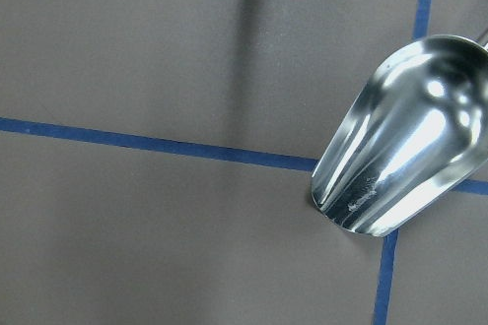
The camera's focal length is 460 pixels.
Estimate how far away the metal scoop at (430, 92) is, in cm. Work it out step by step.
Real size ~ 9.6 cm
Endpoints: (399, 49), (482, 163)
Size in the image = sqrt((482 - 399)**2 + (163 - 49)**2) = 141 px
Distance = focal length * real size / size in the image = 460 * 9.6 / 141 = 31.3 cm
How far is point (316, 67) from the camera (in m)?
0.348
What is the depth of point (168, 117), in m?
0.351
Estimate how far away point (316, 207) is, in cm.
34.8
